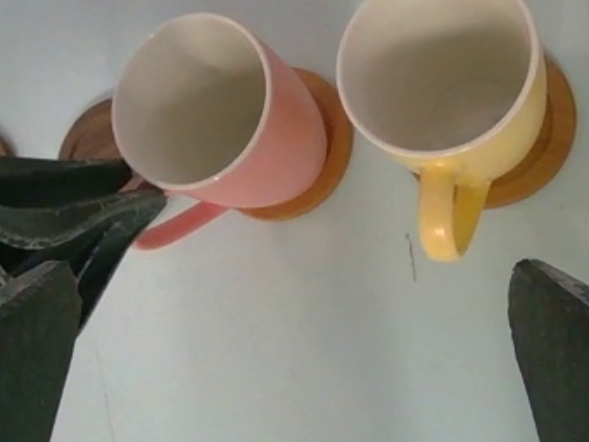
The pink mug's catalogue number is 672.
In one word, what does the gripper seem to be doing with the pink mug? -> Grasping
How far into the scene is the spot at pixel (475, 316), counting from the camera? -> About 14.8 in.
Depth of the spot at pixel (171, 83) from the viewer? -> About 14.5 in.
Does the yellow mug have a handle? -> Yes, the yellow mug has a handle.
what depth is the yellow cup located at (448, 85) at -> About 14.5 in.
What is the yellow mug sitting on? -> A round wooden coaster
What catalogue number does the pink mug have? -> The pink mug's catalogue number is 672.
